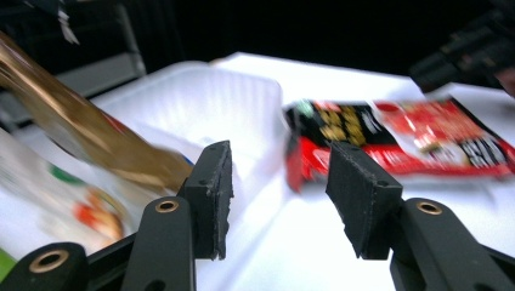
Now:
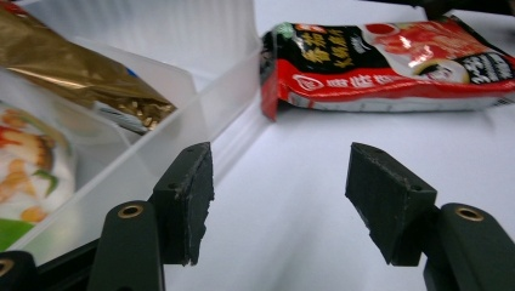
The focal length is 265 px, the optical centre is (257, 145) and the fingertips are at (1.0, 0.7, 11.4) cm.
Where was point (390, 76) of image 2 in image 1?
[398, 155]
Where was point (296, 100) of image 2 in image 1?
[317, 176]
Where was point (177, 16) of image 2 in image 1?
[215, 98]
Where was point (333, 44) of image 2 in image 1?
[347, 121]
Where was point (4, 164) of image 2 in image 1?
[97, 241]
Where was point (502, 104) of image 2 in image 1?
[501, 184]
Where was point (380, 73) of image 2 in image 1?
[389, 151]
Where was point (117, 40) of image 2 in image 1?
[165, 121]
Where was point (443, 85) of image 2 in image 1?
[447, 166]
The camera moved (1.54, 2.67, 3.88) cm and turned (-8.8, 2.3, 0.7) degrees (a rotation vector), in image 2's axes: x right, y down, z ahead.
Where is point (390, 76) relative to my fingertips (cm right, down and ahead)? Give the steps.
Same point in image 1: (398, 155)
Lens distortion: small
Without the rotation = (398, 155) rotated by (8.8, -2.3, -0.7) degrees = (385, 113)
Disparity in y = 113 - 76 = 37 px
Pixels from centre = 113 - 145 = -32 px
Depth = (focal length * move down - pixels from centre * move ahead) / disparity = (265 * 2.67 - (-32) * 3.88) / 37 = (707.55 - (-124.16)) / 37 = 831.71 / 37 = 22.5 cm
Right of the camera = (x - centre x) * depth / focal length = (390 - 257) * 22.5 / 265 = 11.3 cm
Down from the camera = (y - centre y) * depth / focal length = (76 - 145) * 22.5 / 265 = -5.9 cm
Offset = (right, down, depth) - fingertips = (11.3, -5.9, 22.5) - (1.0, 0.7, 11.4) = (10.3, -6.6, 11.1) cm
Between the fingers? no
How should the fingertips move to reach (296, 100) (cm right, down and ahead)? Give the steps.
Same point in image 1: (317, 176)
Lens distortion: small
Without the rotation = (317, 176) rotated by (8.8, -2.3, -0.7) degrees = (306, 134)
Disparity in y = 134 - 100 = 34 px
Pixels from centre = 134 - 145 = -11 px
Depth = (focal length * move down - pixels from centre * move ahead) / disparity = (265 * 2.67 - (-11) * 3.88) / 34 = (707.55 - (-42.68)) / 34 = 750.23 / 34 = 22.1 cm
Right of the camera = (x - centre x) * depth / focal length = (296 - 257) * 22.1 / 265 = 3.3 cm
Down from the camera = (y - centre y) * depth / focal length = (100 - 145) * 22.1 / 265 = -3.8 cm
Offset = (right, down, depth) - fingertips = (3.3, -3.8, 22.1) - (1.0, 0.7, 11.4) = (2.3, -4.5, 10.7) cm
Between the fingers? no
